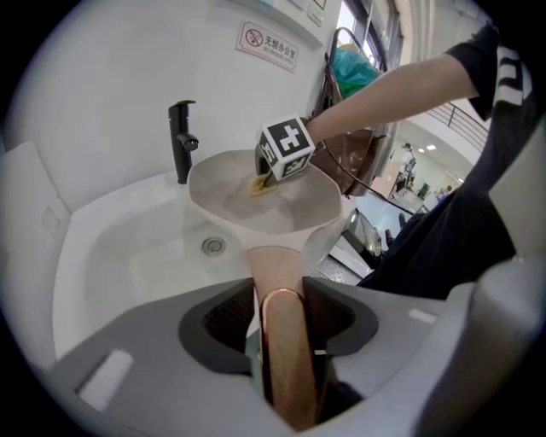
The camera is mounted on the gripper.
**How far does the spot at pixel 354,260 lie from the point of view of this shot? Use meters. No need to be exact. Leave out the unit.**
0.87

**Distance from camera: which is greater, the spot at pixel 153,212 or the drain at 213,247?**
drain at 213,247

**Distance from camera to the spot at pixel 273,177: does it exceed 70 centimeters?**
No

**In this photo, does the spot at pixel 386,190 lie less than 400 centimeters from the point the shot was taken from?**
Yes

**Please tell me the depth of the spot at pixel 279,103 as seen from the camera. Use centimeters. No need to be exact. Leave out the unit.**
41

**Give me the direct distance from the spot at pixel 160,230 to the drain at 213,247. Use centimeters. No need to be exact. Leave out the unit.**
14

